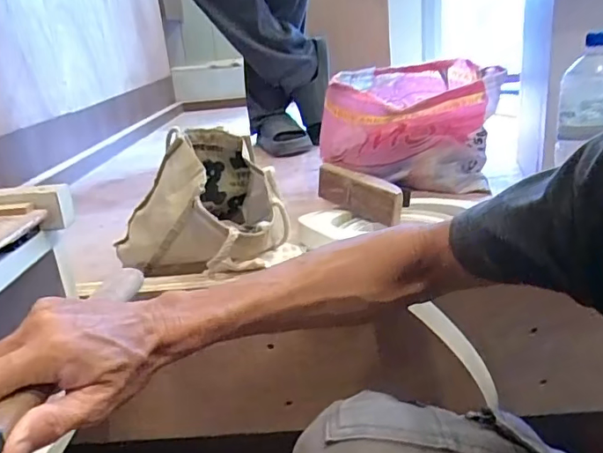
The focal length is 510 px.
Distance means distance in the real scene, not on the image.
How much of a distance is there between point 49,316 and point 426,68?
87.0 cm

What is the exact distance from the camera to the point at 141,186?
3.792 feet

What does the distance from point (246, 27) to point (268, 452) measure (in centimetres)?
93.2

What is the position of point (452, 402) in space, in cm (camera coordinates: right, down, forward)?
(18.5, 21.4, 62.7)

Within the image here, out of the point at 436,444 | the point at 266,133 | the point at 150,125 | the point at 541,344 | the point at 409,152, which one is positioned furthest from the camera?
the point at 150,125

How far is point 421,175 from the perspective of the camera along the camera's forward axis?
0.928 meters

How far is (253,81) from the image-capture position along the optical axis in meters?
1.375

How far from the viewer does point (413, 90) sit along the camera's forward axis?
103.4 centimetres

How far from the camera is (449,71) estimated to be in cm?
102.5

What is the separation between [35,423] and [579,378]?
0.575 meters

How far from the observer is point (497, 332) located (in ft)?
1.903

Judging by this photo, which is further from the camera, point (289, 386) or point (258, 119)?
point (258, 119)

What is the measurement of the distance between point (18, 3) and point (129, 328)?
1046 millimetres

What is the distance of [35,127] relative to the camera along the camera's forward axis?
46.36 inches

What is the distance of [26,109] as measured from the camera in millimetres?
1140

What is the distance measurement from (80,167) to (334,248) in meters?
1.042

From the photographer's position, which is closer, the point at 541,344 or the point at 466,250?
the point at 466,250

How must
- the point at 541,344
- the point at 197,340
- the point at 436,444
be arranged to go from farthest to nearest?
the point at 541,344 > the point at 197,340 > the point at 436,444

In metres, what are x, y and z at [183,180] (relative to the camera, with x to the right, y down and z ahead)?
(-0.143, -0.056, 0.622)

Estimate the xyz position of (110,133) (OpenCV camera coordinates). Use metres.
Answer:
(-0.604, -0.294, 1.624)

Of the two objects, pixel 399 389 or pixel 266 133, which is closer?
pixel 399 389

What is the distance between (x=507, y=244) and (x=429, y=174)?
0.571 m

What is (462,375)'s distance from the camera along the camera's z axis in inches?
24.70
